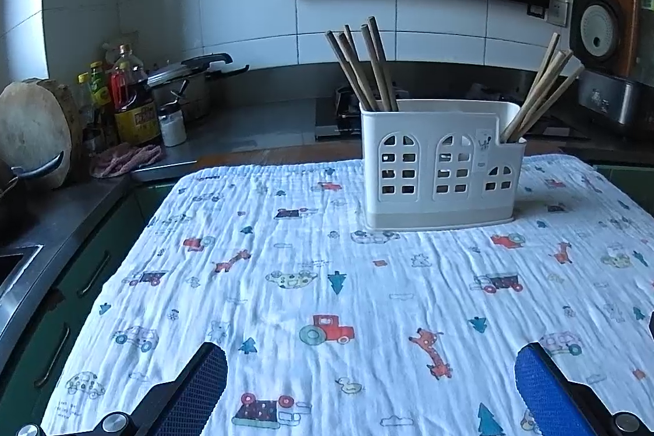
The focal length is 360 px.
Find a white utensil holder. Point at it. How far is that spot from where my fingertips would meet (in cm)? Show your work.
Where the fingertips would meet: pixel (371, 338), depth ≈ 13.1 cm
White utensil holder: pixel (437, 161), depth ≈ 38.0 cm
Ahead = object depth - fingertip depth = 38.0 - 13.1 = 24.9 cm
Right of the fingertips ≈ 7.1 cm
Down from the fingertips ≈ -12.5 cm
Total distance = √(ahead² + right² + down²) = √(24.9² + 7.1² + (-12.5)²) = 28.8 cm
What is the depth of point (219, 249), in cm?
39.9
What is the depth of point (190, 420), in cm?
8.0
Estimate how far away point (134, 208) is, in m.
0.696
